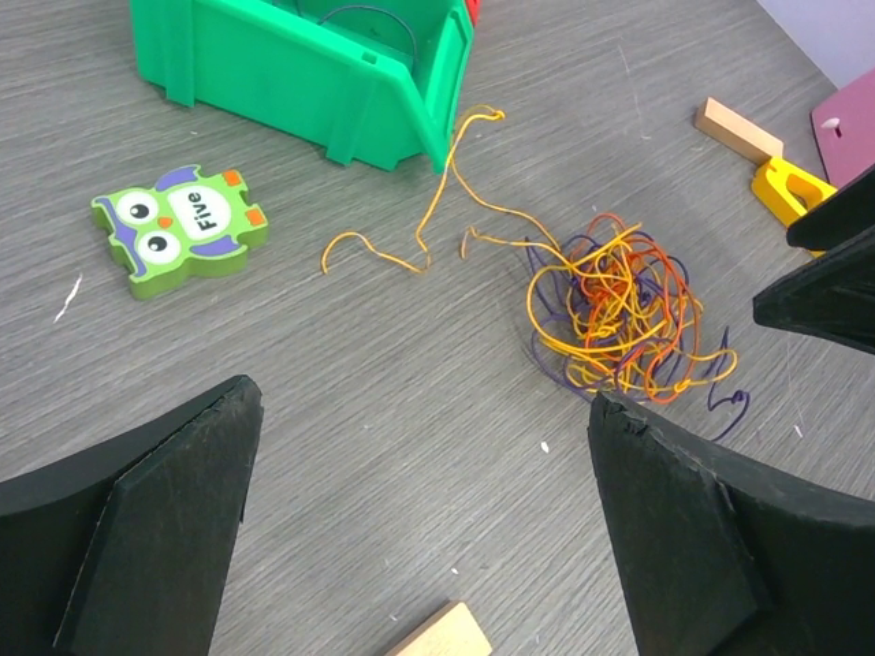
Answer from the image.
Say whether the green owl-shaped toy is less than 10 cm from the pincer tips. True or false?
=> false
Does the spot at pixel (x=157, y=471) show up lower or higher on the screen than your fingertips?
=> The spot at pixel (x=157, y=471) is lower in the photo.
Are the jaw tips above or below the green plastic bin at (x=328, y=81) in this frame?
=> The jaw tips appear below the green plastic bin at (x=328, y=81) in the frame.
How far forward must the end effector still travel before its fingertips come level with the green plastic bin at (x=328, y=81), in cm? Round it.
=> The green plastic bin is 20 cm ahead.
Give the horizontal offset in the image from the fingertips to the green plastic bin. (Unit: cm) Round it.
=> Probably 5 cm left.
